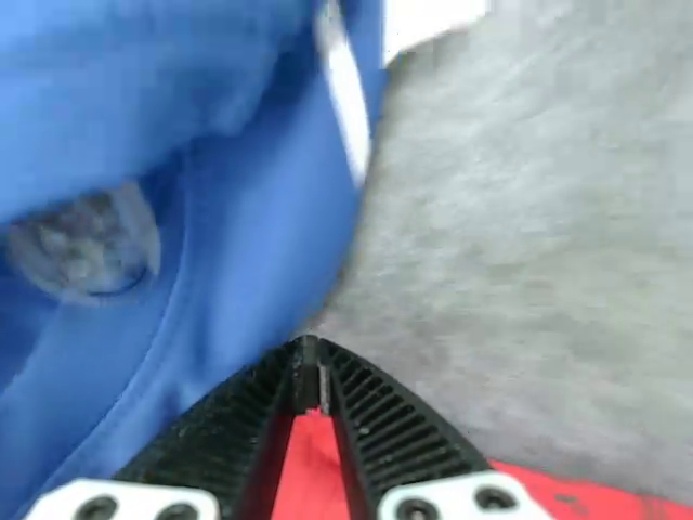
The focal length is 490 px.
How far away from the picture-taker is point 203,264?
0.119 m

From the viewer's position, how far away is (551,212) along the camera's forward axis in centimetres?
12.4

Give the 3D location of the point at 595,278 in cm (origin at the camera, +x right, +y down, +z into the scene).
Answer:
(6.8, 0.6, 13.0)

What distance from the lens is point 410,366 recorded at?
138mm

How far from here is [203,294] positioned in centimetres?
12.0

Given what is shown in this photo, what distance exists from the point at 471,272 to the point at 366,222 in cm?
3.1

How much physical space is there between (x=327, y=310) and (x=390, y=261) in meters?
0.021

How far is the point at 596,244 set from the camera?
12.7 cm

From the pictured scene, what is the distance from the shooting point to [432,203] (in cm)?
12.2

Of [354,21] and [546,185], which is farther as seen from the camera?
[546,185]

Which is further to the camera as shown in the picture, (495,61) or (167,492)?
(495,61)

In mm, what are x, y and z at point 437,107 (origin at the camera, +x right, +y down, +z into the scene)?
(24, -34, 115)

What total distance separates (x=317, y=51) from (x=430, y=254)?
57 mm

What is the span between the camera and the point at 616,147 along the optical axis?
11.9cm

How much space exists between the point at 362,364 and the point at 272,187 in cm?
4.4

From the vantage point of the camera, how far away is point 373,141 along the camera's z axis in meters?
0.116

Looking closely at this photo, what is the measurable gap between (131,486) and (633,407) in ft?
0.448

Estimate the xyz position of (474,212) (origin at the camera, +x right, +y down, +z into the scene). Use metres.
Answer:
(0.035, -0.011, 0.123)

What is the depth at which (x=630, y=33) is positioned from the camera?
11.0 cm

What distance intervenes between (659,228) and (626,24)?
51 millimetres

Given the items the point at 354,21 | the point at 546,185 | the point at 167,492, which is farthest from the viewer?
the point at 546,185

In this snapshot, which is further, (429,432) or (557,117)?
(557,117)

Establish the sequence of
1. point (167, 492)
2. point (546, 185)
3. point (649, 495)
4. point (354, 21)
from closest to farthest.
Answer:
1. point (167, 492)
2. point (354, 21)
3. point (546, 185)
4. point (649, 495)
